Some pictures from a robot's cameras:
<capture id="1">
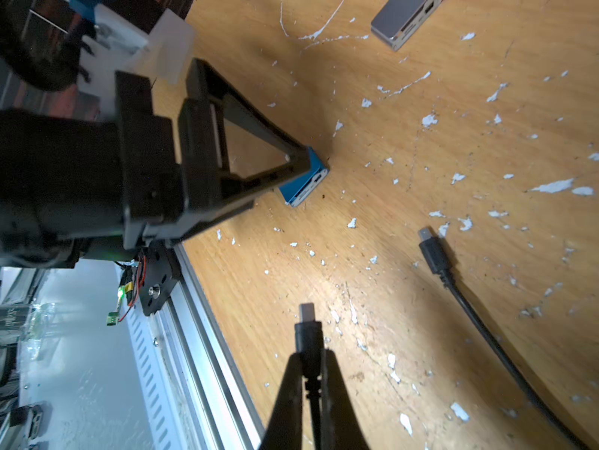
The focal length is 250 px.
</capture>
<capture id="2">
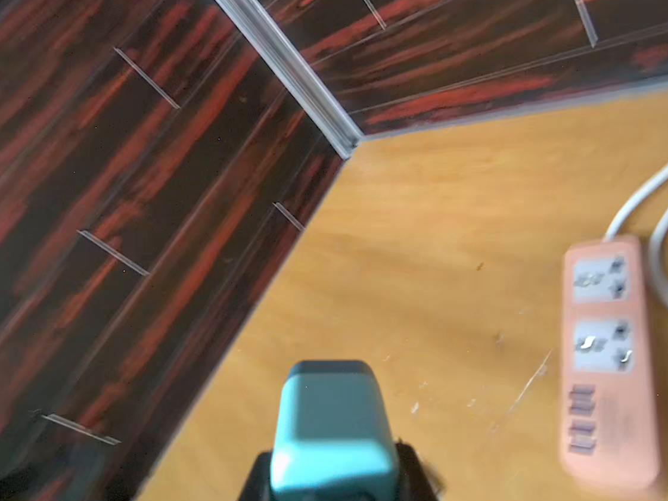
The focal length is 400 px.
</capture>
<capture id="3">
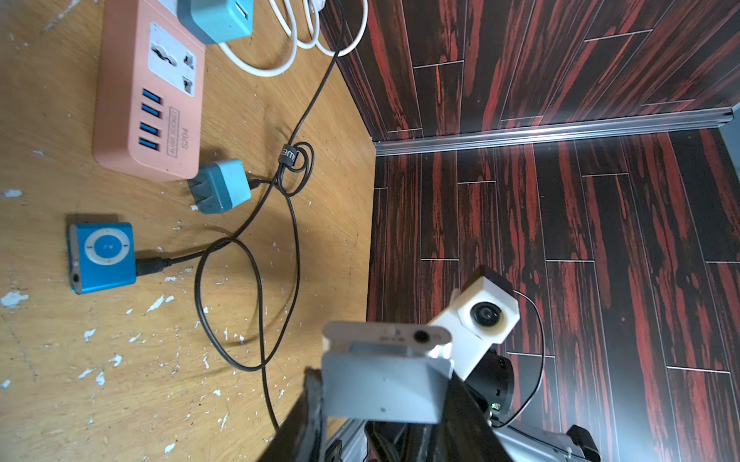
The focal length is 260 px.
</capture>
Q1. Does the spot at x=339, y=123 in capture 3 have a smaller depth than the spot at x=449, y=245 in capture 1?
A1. no

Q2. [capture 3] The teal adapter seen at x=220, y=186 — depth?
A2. around 235 mm

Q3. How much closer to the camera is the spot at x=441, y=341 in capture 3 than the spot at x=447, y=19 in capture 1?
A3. 87 mm

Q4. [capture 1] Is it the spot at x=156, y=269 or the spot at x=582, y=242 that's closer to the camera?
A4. the spot at x=582, y=242

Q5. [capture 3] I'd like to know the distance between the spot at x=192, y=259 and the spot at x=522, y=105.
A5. around 784 mm

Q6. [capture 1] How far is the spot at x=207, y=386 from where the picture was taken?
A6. around 236 mm

